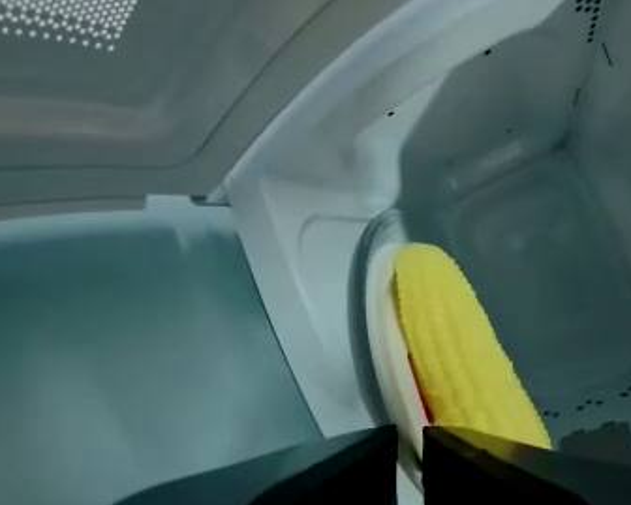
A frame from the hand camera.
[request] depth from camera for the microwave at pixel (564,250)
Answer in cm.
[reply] It's roughly 20.9cm from the lens.
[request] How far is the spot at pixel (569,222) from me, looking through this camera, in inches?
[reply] 8.1in, roughly.
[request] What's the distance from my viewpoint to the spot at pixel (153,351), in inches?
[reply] 4.4in, roughly.
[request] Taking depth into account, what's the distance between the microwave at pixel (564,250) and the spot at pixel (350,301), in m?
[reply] 0.235m
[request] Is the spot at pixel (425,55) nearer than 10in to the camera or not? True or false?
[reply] True.
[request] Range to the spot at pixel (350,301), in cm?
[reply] Approximately 14.0cm.
